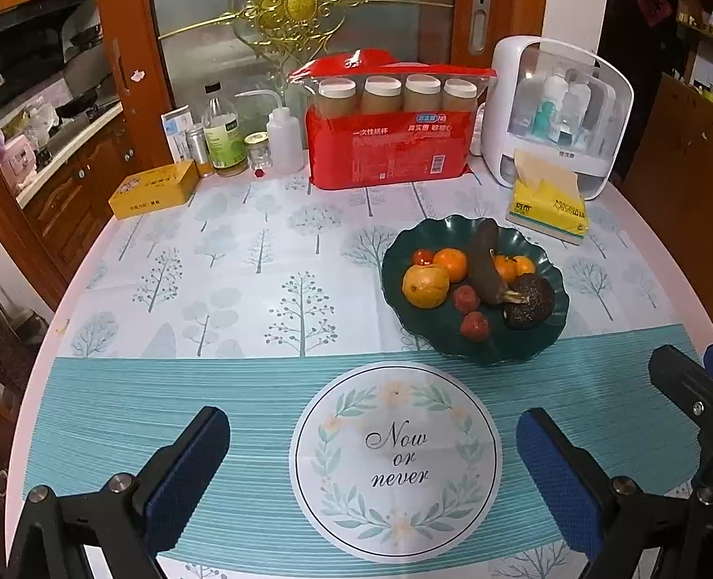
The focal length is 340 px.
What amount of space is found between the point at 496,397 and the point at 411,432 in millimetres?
98

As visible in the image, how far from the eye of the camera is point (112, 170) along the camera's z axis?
1403 millimetres

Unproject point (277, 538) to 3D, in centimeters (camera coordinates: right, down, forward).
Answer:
(-7.3, 21.8, 24.0)

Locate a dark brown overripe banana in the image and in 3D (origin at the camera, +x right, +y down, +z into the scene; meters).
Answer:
(486, 265), at (0.145, -0.029, 0.366)

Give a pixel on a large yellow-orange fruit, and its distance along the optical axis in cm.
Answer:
[425, 285], 36.7 cm

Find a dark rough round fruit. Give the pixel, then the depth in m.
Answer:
(530,302), 0.341 m

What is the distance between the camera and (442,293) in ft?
1.219

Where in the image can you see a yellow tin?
(154,189)

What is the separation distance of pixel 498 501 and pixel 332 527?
0.155 metres

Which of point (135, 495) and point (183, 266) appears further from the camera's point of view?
point (183, 266)

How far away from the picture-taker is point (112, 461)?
277mm

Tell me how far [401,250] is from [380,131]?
201 millimetres

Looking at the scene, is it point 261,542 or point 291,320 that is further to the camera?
point 291,320

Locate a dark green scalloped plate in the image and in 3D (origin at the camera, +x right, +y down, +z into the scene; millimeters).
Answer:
(511, 348), at (171, 64, 349)

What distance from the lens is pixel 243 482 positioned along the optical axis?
0.902 ft

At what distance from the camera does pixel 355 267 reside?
0.454 m

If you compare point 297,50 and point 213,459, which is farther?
point 297,50

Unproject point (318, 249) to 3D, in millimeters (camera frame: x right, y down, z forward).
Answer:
(-53, -57, 480)

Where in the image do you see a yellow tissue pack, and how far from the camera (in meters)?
(550, 209), 0.466 meters

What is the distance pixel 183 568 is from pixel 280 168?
643 millimetres

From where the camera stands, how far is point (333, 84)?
438 mm

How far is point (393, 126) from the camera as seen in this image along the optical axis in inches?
19.24

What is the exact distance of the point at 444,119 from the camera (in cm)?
49.1
